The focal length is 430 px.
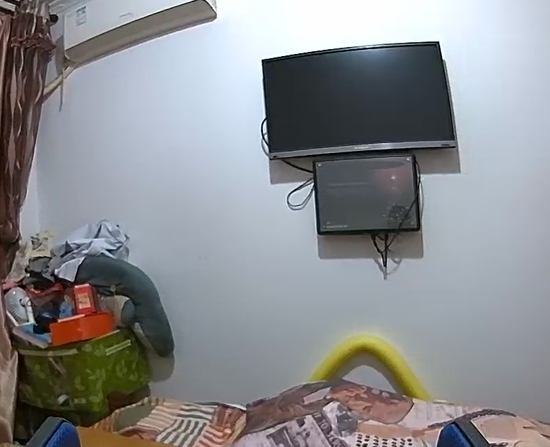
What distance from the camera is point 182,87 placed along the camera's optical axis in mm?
1911

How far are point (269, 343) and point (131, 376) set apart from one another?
2.089ft

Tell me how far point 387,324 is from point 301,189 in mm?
648

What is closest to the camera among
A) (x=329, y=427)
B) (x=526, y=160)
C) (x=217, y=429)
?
(x=329, y=427)

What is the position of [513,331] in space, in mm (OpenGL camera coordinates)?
(973, -390, -1499)

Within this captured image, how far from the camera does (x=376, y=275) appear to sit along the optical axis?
1.662 m

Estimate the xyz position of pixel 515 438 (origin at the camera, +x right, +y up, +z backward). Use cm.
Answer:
(47.0, -38.4, -64.8)

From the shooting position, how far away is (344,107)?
5.370ft

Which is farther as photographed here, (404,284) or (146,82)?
(146,82)

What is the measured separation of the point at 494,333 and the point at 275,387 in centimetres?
96.7

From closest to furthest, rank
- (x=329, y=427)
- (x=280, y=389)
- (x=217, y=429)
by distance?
1. (x=329, y=427)
2. (x=217, y=429)
3. (x=280, y=389)

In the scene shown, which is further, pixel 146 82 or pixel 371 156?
pixel 146 82

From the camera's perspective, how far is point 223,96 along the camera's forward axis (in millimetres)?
1851

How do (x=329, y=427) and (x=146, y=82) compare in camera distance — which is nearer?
(x=329, y=427)

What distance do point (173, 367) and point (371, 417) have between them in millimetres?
1292

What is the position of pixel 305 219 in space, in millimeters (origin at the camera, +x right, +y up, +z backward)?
(123, 20, -1745)

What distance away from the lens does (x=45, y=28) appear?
2034 millimetres

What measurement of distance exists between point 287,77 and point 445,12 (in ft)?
2.481

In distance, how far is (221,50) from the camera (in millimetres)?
1860

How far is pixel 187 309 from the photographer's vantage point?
6.175 ft

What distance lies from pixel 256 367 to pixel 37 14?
226.7 centimetres

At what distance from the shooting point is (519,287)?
1501 mm

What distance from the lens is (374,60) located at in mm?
1607
